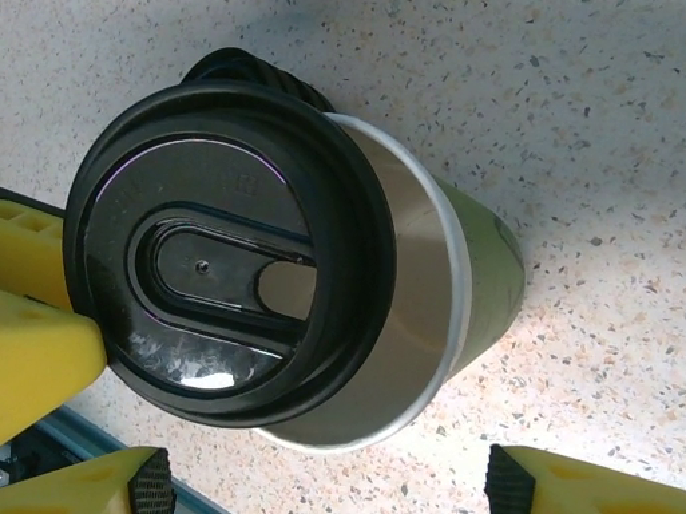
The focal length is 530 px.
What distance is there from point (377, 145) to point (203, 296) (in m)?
0.06

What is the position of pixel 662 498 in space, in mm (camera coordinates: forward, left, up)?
(70, -43, -32)

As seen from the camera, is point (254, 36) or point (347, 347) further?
point (254, 36)

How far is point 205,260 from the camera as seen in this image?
0.12 meters

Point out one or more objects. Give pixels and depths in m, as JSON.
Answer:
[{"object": "takeout coffee", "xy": [479, 267], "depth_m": 0.129}, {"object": "cup", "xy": [459, 287], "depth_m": 0.114}]

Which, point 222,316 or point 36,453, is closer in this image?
point 222,316

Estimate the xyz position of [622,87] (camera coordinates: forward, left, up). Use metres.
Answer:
(0.194, -0.100, 0.061)

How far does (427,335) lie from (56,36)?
0.39 metres

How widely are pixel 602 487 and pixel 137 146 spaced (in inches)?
4.34

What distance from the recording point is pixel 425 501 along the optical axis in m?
0.23

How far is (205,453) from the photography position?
12.38 inches

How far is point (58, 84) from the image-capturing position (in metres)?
0.41

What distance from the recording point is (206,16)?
31.5 cm

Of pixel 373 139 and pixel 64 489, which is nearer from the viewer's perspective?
pixel 64 489

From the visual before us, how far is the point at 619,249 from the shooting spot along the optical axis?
19.3 cm

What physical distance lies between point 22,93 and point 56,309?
0.42m

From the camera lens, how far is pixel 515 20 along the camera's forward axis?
0.705ft

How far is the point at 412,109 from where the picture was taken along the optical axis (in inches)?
9.44
